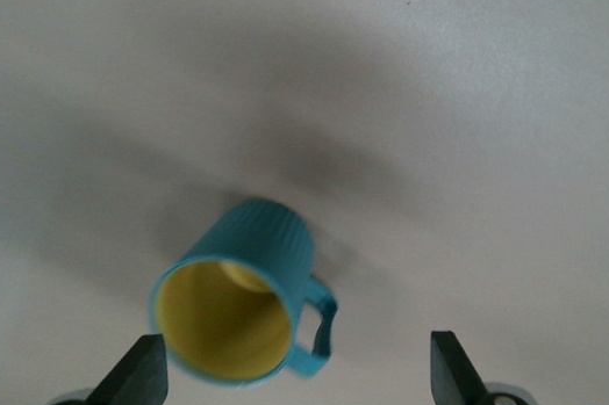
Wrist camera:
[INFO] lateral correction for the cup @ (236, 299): Left
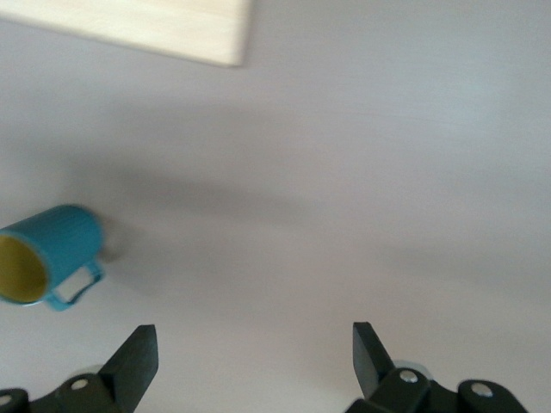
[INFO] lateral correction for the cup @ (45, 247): Left
